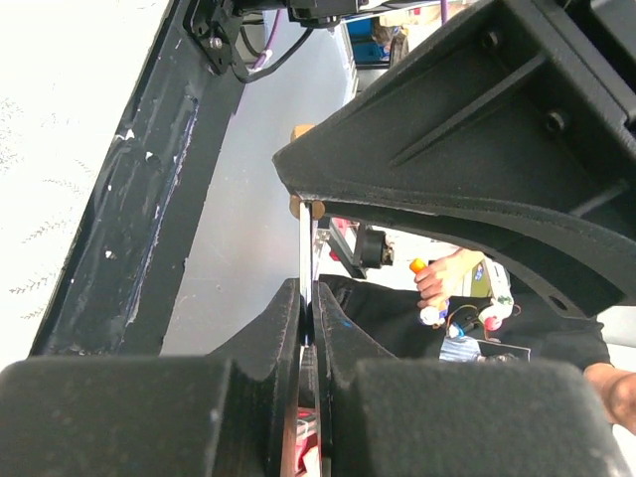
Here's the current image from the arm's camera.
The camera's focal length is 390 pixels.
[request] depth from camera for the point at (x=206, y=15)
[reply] 38.2 cm
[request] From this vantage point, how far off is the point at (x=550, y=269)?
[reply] 14.5 cm
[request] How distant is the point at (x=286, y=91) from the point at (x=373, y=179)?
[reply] 51.7 cm
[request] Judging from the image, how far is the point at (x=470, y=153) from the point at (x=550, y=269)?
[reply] 6.3 cm
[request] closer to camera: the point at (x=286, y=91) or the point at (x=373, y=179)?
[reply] The point at (x=373, y=179)
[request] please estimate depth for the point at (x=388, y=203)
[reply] 12.1 cm
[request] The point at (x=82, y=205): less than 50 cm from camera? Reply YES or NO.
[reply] YES
